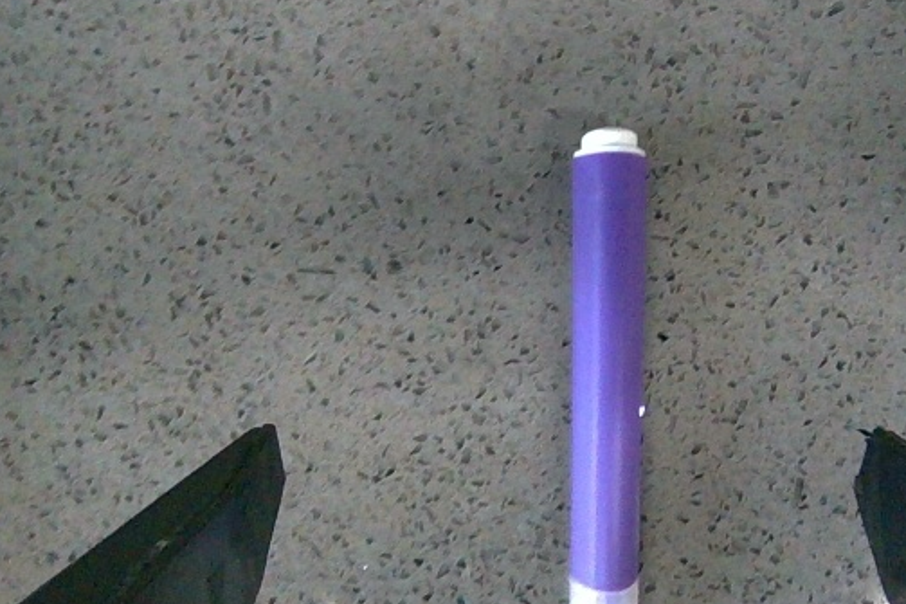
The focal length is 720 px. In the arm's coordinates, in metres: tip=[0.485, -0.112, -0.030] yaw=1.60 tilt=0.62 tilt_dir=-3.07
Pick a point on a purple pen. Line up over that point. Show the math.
Purple pen: at (611, 168)
Where the gripper would land: (542, 425)
Gap right in the image: about 0.014 m
Gap up in the image: about 0.057 m
Image right, in the arm's axes = (cos(yaw), sin(yaw)) = (cos(1.60), sin(1.60)) = (-0.029, 1.000)
Image up, in the arm's axes = (-sin(yaw), cos(yaw)) = (-1.000, -0.029)
Move = gap right * image right + gap up * image up = 0.014 * (-0.029, 1.000) + 0.057 * (-1.000, -0.029) = (-0.057, 0.012) m
Target = tip + move = (0.485, -0.112) + (-0.057, 0.012) = (0.428, -0.100) m
Distance to move = sqrt((-0.057)^2 + 0.012^2) = 0.058 m
Already lined up (within 0.02 m)? 0.058 >= 0.02, so no
